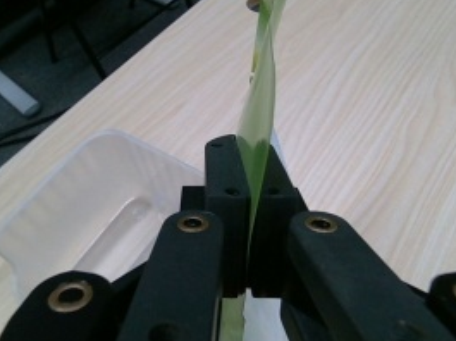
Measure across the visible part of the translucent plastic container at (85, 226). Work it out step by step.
Real span ~ 15.9 cm
Opposite edges: (18, 296), (161, 153)
Span in pixels = sqrt((161 - 18)**2 + (296 - 153)**2) = 202 px
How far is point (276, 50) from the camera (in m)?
0.463
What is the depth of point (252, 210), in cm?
8.7
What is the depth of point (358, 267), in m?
0.064
